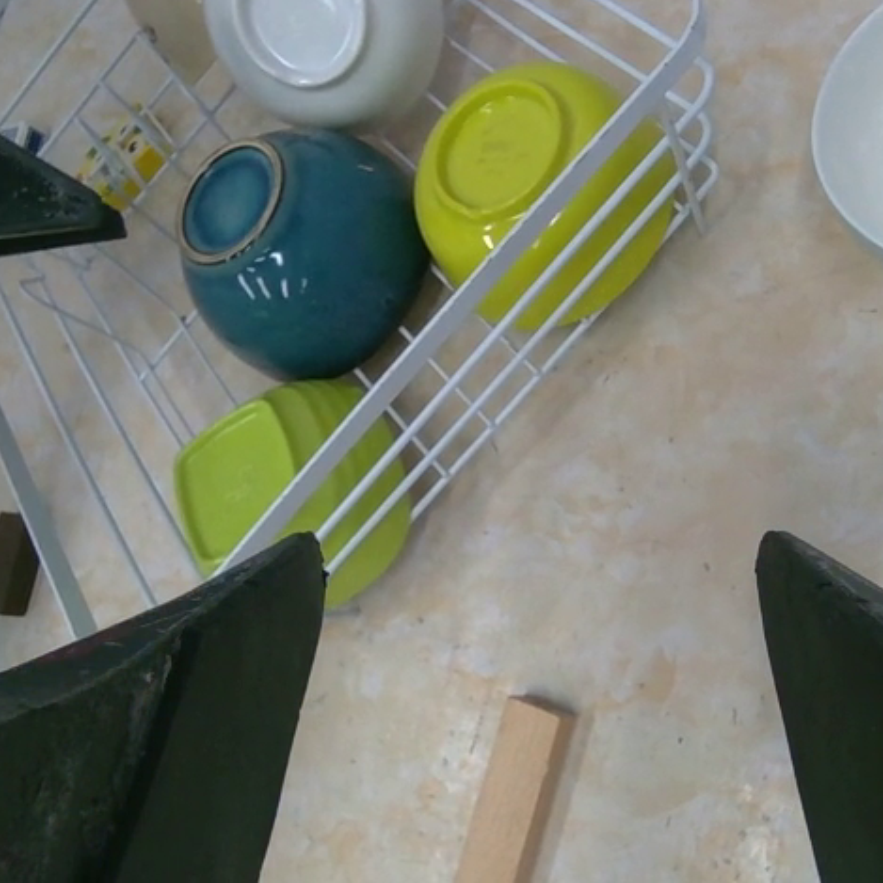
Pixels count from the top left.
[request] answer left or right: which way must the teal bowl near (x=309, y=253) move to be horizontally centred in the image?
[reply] Right.
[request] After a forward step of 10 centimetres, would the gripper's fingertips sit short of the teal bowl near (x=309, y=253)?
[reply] Yes.
